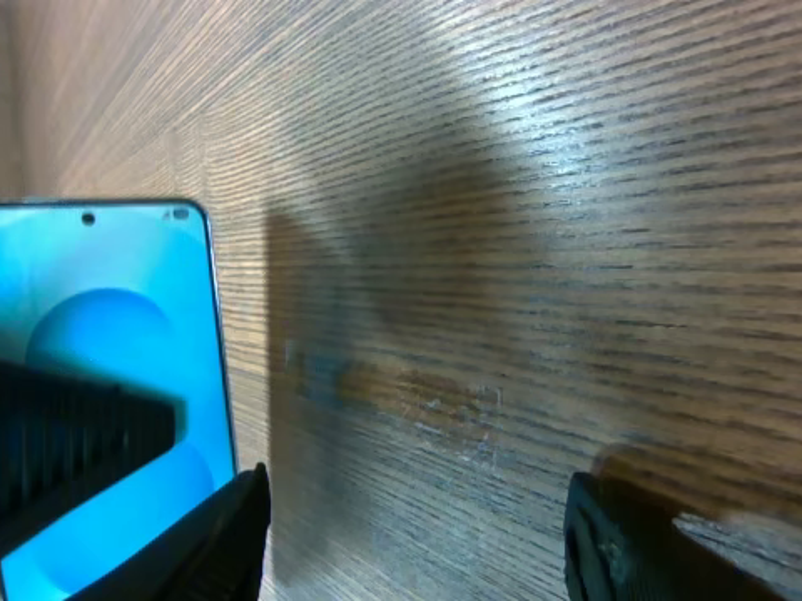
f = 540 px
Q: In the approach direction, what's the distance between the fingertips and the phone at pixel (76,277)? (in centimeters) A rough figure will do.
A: Approx. 6cm.
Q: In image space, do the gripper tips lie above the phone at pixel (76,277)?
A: No.
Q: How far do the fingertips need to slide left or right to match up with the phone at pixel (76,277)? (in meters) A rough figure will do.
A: Left 0.09m.
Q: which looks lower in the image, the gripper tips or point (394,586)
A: Point (394,586).
